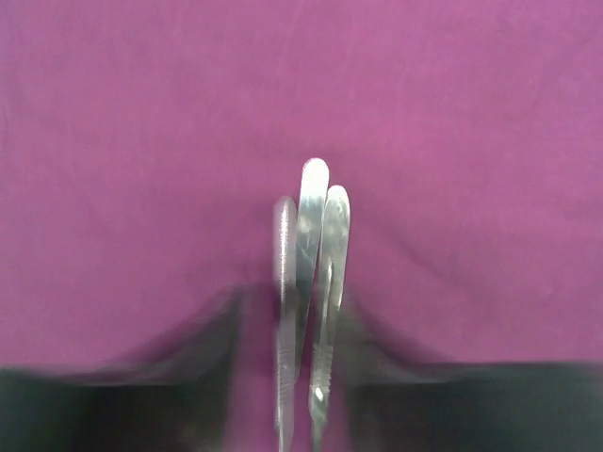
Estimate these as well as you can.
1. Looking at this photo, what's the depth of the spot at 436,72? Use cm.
Around 15.1 centimetres.
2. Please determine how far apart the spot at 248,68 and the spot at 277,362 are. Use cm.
Around 12.9 centimetres.
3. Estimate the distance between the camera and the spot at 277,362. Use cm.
Around 16.3 centimetres.
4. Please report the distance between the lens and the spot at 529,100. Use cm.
Around 14.9 centimetres.
